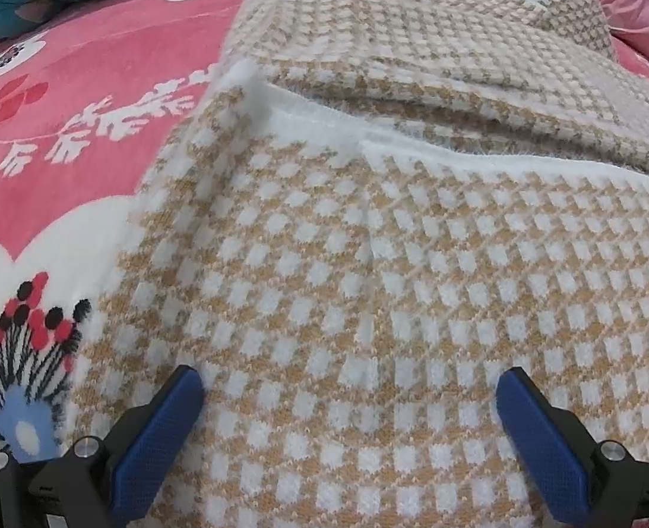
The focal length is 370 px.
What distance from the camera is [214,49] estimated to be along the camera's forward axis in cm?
23.9

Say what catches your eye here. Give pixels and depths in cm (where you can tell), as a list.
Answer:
- tan-and-white checked knit garment (405, 254): 12.2 cm
- pink floral blanket (18, 181)

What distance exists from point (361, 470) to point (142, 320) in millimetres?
79

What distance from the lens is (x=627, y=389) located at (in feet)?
0.280

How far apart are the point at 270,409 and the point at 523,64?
237mm

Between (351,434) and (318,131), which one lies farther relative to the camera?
(318,131)

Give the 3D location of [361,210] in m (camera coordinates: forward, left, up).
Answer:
(0.131, -0.013, 0.019)

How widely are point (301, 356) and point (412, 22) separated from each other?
0.719ft

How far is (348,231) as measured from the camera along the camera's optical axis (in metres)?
0.127

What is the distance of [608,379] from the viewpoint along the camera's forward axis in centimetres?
8.9

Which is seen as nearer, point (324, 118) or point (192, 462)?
point (192, 462)

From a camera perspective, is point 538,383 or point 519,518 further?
point 538,383

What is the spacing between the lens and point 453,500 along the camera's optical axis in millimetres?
81

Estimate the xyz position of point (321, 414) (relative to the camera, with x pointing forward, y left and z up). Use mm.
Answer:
(99, 1, -43)

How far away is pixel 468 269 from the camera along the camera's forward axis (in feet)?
0.390

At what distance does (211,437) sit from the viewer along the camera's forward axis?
0.096m

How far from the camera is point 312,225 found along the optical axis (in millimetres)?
128

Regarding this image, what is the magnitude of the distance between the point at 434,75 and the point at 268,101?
84 mm
